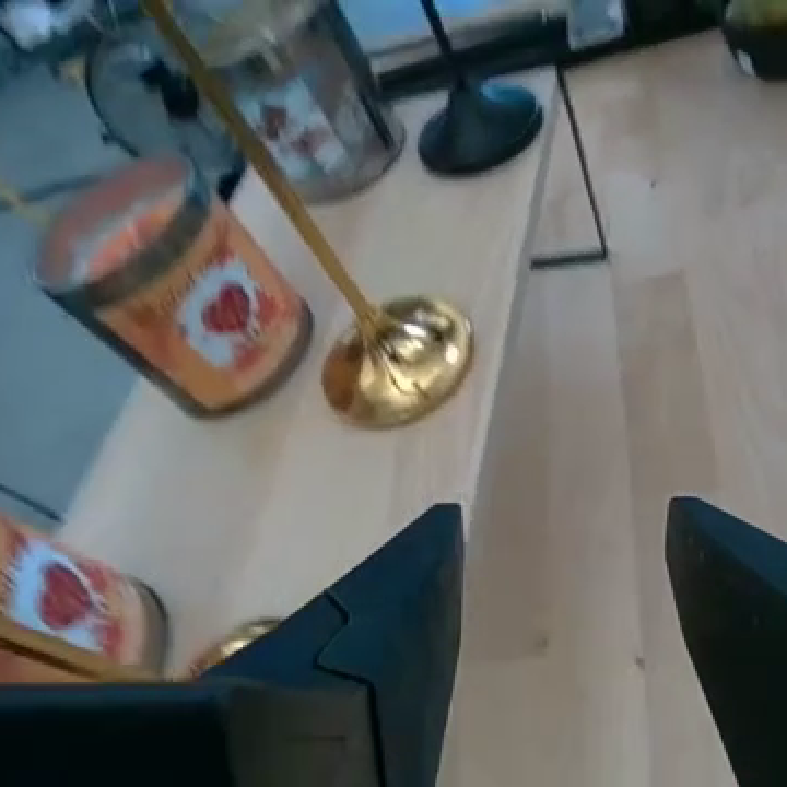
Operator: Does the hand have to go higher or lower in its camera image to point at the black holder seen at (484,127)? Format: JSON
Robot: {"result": "up"}
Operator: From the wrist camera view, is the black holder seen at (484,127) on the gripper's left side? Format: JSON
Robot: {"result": true}
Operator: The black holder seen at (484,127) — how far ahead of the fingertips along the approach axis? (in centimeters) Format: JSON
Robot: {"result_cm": 29.0}
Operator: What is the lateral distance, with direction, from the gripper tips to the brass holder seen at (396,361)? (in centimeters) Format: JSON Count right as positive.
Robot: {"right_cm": -4.9}
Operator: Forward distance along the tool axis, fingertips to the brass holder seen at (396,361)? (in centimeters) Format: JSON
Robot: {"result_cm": 17.1}
